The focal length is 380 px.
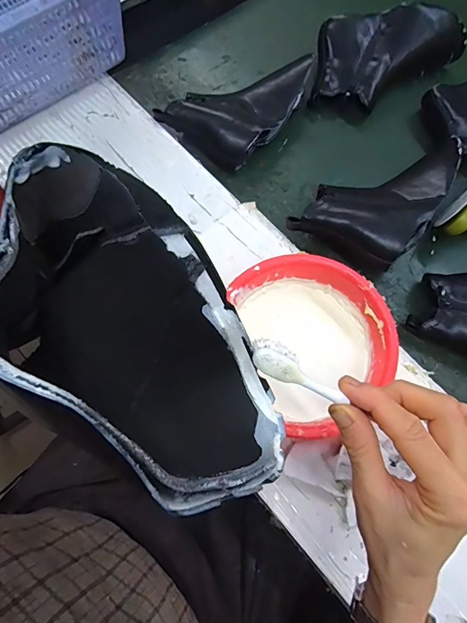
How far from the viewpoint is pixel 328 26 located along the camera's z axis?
63.5 centimetres

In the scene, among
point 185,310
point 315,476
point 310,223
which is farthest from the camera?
point 310,223

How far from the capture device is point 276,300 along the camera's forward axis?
45.4 centimetres

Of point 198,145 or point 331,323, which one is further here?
point 198,145

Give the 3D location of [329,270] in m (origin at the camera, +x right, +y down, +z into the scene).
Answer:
(0.109, -0.046, 0.432)

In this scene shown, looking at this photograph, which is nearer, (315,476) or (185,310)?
(185,310)

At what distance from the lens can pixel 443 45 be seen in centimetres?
64.7

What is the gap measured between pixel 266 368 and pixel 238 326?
35 millimetres

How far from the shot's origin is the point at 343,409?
0.793ft

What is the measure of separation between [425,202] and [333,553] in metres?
0.429

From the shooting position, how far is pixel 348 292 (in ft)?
1.424

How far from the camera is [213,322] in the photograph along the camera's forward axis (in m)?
0.201

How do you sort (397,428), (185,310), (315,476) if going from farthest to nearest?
(315,476) > (397,428) > (185,310)

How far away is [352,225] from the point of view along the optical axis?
48.5 centimetres

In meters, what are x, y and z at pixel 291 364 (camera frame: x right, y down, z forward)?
(0.034, 0.031, 0.225)

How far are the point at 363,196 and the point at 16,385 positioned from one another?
493mm

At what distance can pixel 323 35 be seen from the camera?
642mm

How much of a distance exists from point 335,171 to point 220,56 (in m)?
0.305

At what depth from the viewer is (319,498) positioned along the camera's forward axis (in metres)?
0.418

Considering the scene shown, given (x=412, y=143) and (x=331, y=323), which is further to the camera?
(x=412, y=143)

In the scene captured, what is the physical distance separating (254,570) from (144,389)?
1.157 ft

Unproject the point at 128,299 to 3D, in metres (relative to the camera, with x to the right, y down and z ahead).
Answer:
(-0.056, -0.006, 0.205)

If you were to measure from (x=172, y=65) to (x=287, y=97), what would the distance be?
22.8 cm
